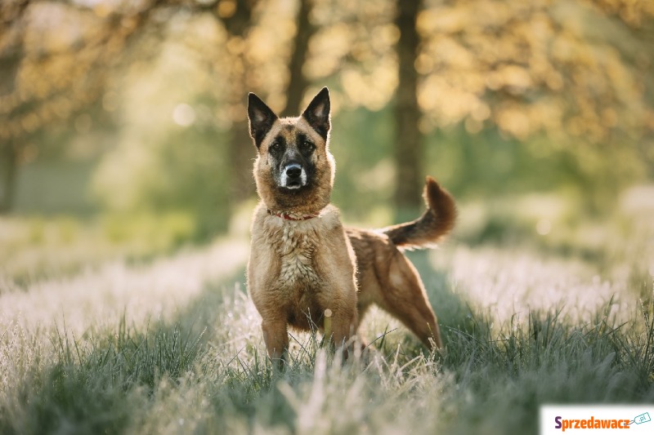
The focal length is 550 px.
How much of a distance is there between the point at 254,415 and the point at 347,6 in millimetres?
10349

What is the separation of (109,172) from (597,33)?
1783cm

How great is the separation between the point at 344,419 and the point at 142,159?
19847 mm

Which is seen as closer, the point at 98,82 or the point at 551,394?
the point at 551,394

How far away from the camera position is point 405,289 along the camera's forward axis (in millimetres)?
4422

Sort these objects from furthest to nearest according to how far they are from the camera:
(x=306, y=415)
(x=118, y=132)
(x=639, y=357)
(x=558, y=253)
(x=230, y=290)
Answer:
1. (x=118, y=132)
2. (x=558, y=253)
3. (x=230, y=290)
4. (x=639, y=357)
5. (x=306, y=415)

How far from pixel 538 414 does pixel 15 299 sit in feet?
16.0

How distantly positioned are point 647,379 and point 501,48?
928cm

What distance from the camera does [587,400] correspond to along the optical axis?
2828 mm

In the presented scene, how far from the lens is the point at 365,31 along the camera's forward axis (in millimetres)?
11391

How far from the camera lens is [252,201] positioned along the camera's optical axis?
12.7 metres

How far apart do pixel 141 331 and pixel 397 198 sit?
8015mm

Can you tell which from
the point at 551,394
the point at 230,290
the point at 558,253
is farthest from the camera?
the point at 558,253

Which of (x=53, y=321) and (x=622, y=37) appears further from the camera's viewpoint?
(x=622, y=37)

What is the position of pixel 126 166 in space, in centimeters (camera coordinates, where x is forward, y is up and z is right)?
(2109, 196, -775)

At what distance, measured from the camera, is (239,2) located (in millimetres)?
11398

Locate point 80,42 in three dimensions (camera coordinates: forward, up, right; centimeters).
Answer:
(1009, 325, -455)

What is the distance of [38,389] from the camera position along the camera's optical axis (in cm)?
310

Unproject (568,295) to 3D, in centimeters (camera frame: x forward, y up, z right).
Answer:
(504, -72, 223)

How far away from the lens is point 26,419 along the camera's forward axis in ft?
8.77

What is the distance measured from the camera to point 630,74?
10.5 m

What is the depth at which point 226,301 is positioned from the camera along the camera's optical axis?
4844 millimetres

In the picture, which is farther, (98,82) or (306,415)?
(98,82)
